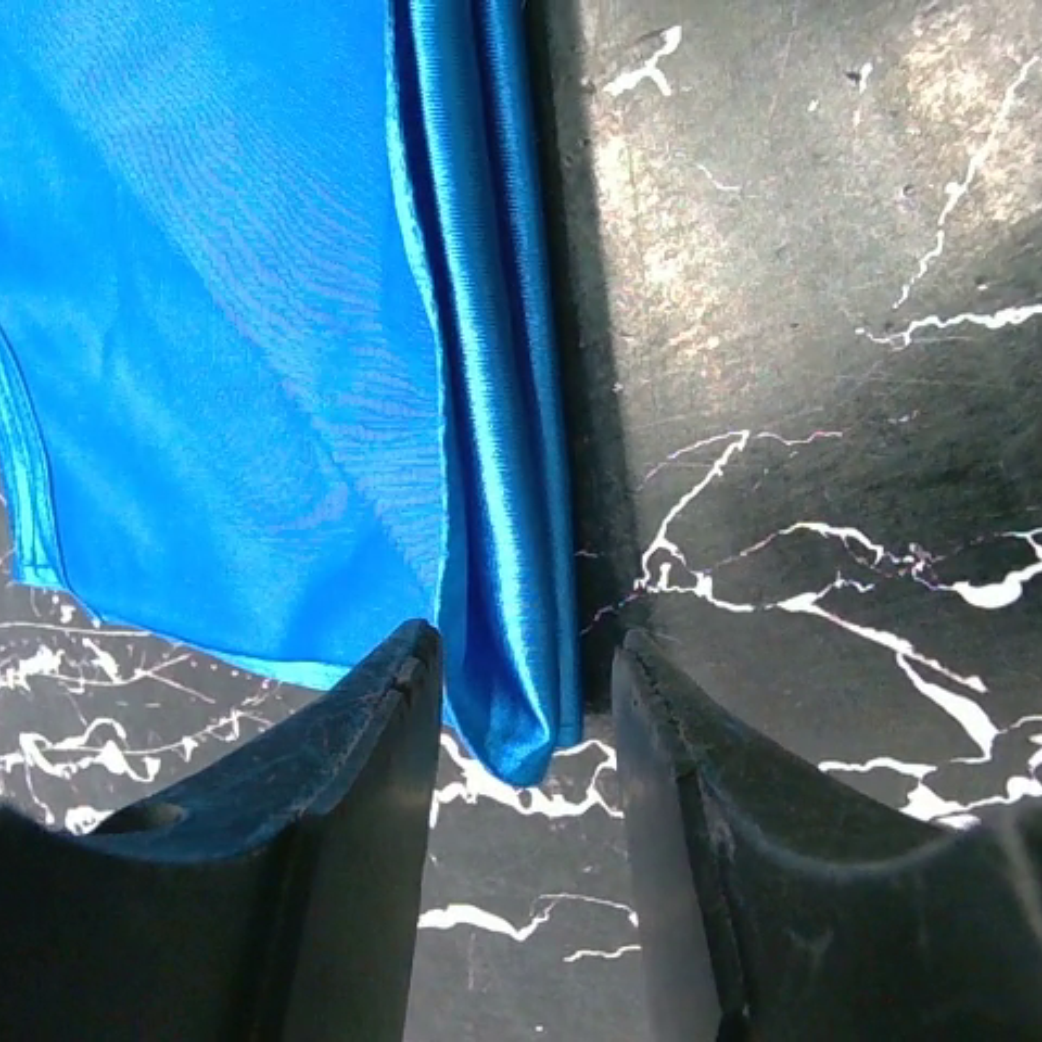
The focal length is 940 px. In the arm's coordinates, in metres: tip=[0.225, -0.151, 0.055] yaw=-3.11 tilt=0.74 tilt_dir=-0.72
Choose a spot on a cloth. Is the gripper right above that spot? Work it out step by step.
Cloth: at (220, 174)
Going straight down, the gripper lands at: (656, 546)
Error right in the picture ≈ -0.114 m
Error up in the picture ≈ 0.066 m
Picture right, in the arm's axes = (cos(yaw), sin(yaw)) = (cos(-3.11), sin(-3.11)) = (-1.000, -0.032)
Picture up, in the arm's axes = (-sin(yaw), cos(yaw)) = (0.032, -1.000)
Move = error right · picture right + error up · picture up = -0.114 · (-1.000, -0.032) + 0.066 · (0.032, -1.000) = (0.116, -0.062) m
New position = tip + move = (0.225, -0.151) + (0.116, -0.062) = (0.341, -0.213) m
Length of the move = √(0.116² + (-0.062)²) = 0.132 m
Lined up (within 0.02 m)? 0.132 ≥ 0.02, so no
